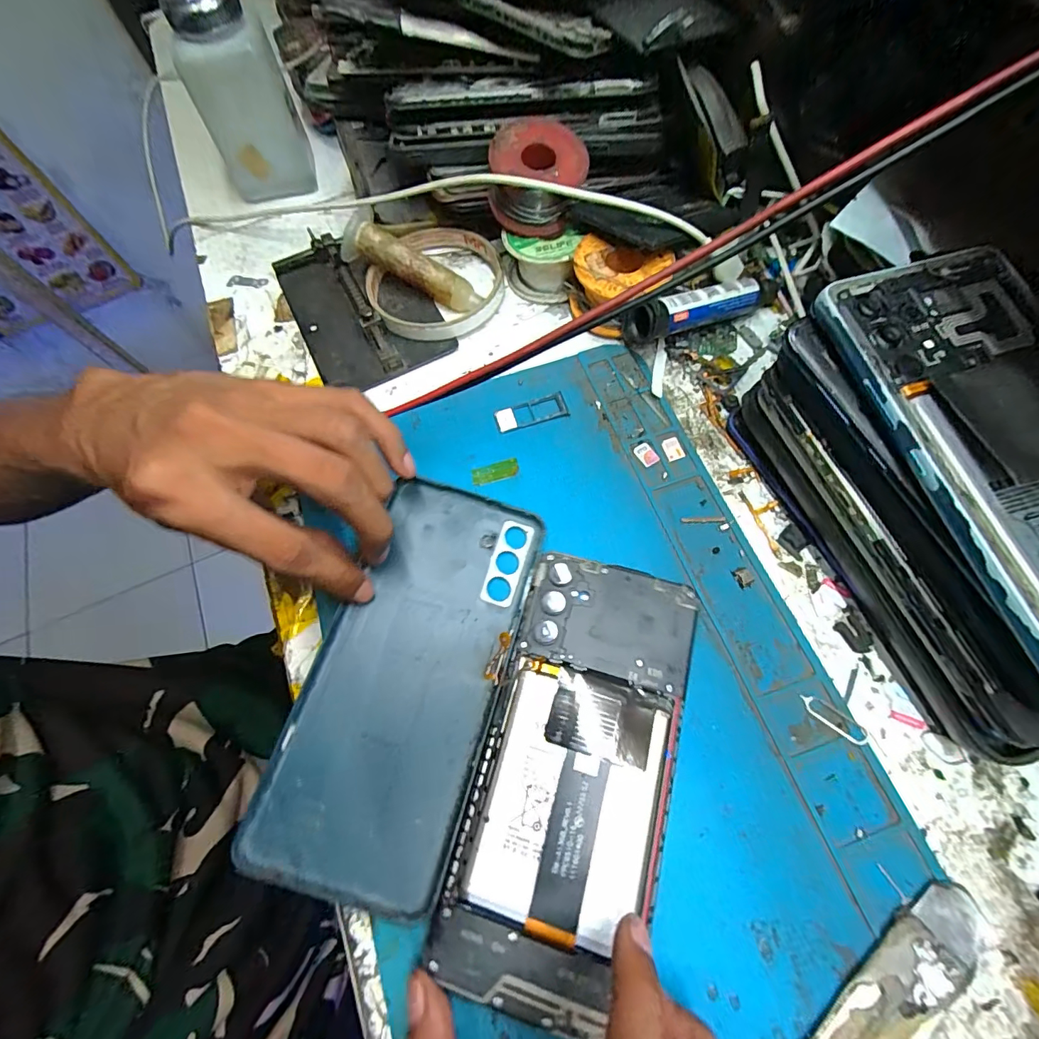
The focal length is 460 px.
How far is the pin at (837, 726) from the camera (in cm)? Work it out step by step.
Opposite edges: (801, 697), (868, 742)
Physical size: about 3.2 cm
Size in pixels = sqrt((868 - 801)^2 + (742 - 697)^2) = 81 px
Distance from the camera = focal length * physical size / size in pixels = 460 * 3.2 / 81 = 18.2 cm
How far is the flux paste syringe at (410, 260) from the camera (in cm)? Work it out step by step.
Opposite edges: (346, 227), (475, 311)
Physical size: about 9.3 cm
Size in pixels = sqrt((475 - 346)^2 + (311 - 227)^2) = 154 px
Distance from the camera = focal length * physical size / size in pixels = 460 * 9.3 / 154 = 27.8 cm
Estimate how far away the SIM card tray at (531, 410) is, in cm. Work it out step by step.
Opposite edges: (496, 424), (565, 403)
Physical size: about 3.9 cm
Size in pixels = sqrt((565 - 496)^2 + (424 - 403)^2) = 72 px
Distance from the camera = focal length * physical size / size in pixels = 460 * 3.9 / 72 = 24.9 cm
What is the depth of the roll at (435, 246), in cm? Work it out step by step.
Opposite edges: (364, 285), (505, 285)
Physical size: about 8.7 cm
Size in pixels = 505 - 364 = 141 px
Distance from the camera = focal length * physical size / size in pixels = 460 * 8.7 / 141 = 28.4 cm
